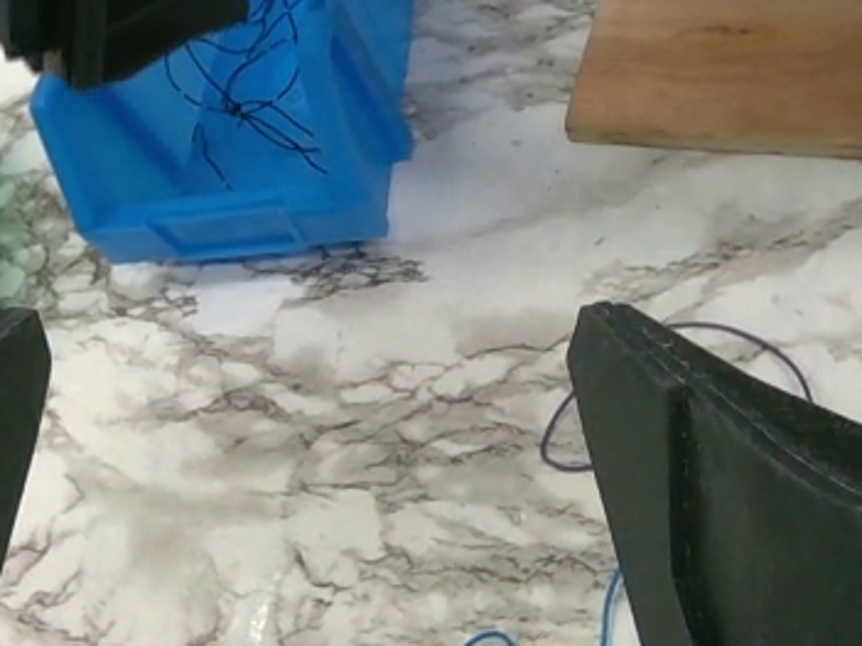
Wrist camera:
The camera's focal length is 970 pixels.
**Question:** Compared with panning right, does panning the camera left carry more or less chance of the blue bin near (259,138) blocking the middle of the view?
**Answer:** more

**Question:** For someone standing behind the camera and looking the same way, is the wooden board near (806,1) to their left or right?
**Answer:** right

